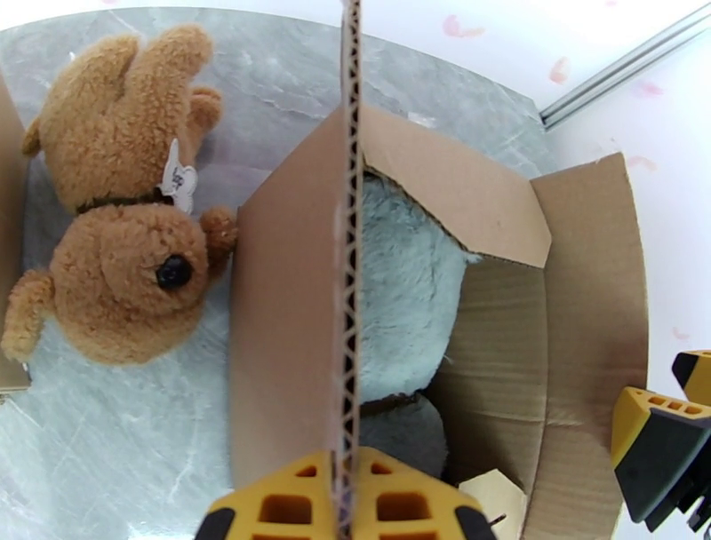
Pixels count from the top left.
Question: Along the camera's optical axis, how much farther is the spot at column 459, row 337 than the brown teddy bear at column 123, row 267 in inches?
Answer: 2.5 in

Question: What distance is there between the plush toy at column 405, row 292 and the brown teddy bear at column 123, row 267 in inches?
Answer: 5.8 in

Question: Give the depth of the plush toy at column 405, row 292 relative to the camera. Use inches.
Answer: 7.1 in

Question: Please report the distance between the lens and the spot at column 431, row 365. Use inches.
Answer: 7.9 in

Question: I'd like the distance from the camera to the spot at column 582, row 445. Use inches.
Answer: 6.1 in

